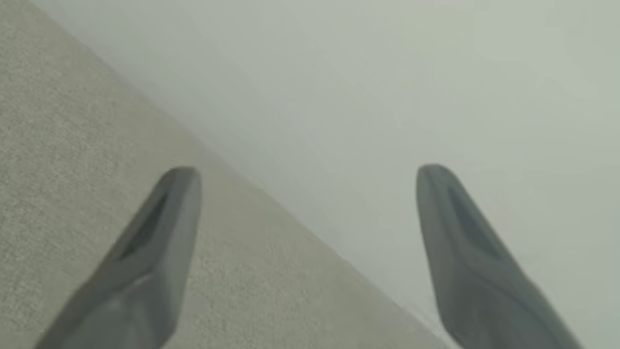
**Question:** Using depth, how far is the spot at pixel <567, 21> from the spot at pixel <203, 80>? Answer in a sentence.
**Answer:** The segment joining the spot at pixel <567, 21> and the spot at pixel <203, 80> has a length of 0.452 m.

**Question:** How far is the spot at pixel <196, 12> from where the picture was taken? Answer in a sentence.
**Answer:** Along the camera's viewing axis, the spot at pixel <196, 12> is 0.594 m out.

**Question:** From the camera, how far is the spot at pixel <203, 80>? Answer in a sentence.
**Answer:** In camera coordinates, the spot at pixel <203, 80> has a depth of 0.644 m.

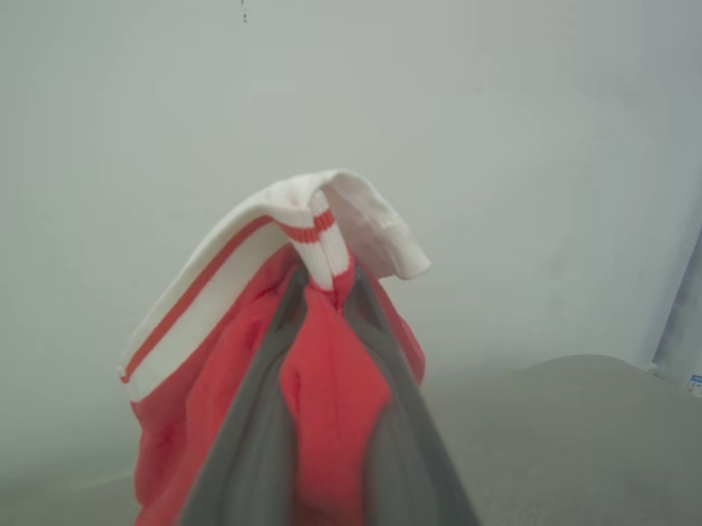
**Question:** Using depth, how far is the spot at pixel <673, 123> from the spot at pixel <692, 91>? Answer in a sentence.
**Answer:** The segment joining the spot at pixel <673, 123> and the spot at pixel <692, 91> has a length of 0.063 m.

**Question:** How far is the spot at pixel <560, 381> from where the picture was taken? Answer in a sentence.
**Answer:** Along the camera's viewing axis, the spot at pixel <560, 381> is 0.569 m out.

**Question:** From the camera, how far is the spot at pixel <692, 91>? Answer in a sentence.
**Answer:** In camera coordinates, the spot at pixel <692, 91> has a depth of 0.670 m.

